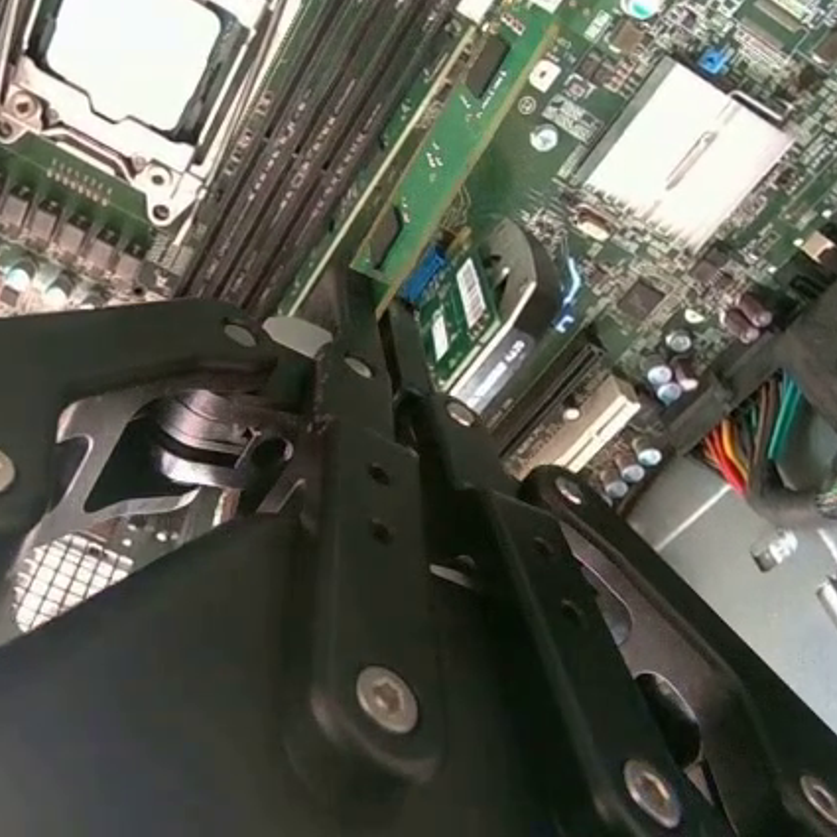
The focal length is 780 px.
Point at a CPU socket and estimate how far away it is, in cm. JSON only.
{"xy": [148, 18], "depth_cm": 22.3}
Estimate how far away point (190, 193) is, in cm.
25.6
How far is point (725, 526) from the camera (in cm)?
26.0
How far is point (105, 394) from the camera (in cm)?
9.4
